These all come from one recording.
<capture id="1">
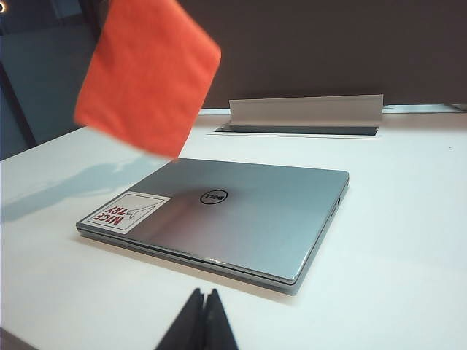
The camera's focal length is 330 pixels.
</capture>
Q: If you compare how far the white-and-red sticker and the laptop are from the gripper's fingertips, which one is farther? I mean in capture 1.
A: The white-and-red sticker.
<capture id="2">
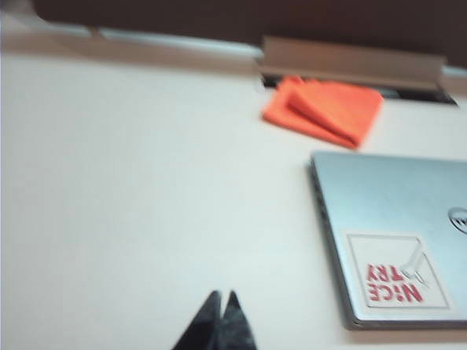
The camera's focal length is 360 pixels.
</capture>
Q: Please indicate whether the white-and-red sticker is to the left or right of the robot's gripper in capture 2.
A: Right.
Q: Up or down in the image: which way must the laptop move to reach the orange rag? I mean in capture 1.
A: Up.
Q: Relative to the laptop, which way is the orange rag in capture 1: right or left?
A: Left.
